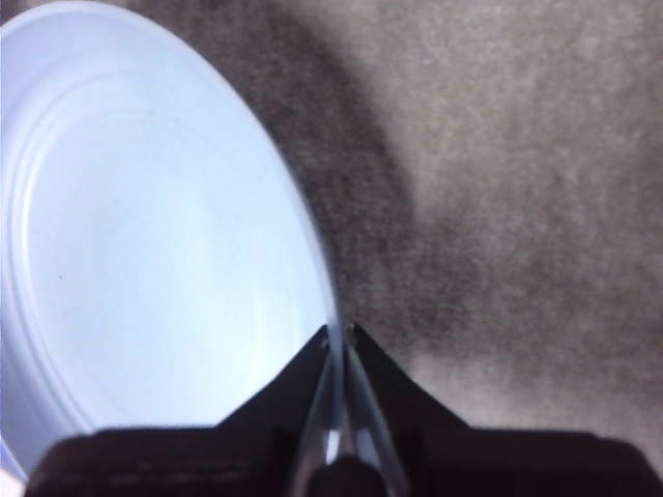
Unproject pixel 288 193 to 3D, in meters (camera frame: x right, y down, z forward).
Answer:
(-0.015, -0.016, 0.134)

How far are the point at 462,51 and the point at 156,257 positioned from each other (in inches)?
4.81

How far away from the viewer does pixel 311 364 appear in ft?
0.339

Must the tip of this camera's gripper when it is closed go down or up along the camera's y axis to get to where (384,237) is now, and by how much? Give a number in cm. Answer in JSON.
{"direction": "up", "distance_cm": 3.3}

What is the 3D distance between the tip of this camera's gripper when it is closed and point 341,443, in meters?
0.024

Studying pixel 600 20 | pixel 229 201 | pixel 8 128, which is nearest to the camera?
pixel 600 20

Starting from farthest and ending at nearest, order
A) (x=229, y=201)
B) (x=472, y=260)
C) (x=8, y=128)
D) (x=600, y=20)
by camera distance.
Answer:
(x=8, y=128), (x=229, y=201), (x=472, y=260), (x=600, y=20)

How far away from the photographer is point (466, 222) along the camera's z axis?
0.127m

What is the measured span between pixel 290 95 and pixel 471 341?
94 mm

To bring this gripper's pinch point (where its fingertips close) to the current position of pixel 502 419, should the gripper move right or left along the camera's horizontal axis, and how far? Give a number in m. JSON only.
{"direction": "right", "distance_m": 0.044}

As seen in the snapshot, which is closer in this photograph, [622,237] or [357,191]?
[622,237]

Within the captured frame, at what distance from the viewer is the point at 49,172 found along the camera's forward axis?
0.184m

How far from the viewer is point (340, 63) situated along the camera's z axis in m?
0.140

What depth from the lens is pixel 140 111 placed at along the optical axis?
159mm

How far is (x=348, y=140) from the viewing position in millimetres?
142

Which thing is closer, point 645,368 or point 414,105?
point 645,368

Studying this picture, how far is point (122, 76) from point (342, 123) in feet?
0.249

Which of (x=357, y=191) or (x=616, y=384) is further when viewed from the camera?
(x=357, y=191)

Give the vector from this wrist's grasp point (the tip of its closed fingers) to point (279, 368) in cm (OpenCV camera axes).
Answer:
(-2.1, 1.0, 2.9)

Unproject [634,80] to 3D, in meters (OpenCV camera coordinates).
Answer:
(0.065, -0.037, 0.103)

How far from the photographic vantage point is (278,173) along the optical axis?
139 millimetres

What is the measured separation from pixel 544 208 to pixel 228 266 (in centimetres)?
9.8

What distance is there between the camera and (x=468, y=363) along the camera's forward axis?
132 mm

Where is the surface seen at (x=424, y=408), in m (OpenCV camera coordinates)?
(0.015, 0.030, 0.086)

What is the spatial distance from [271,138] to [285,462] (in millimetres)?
113

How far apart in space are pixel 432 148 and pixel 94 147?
0.123 m

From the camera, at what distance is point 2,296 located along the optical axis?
0.202 metres
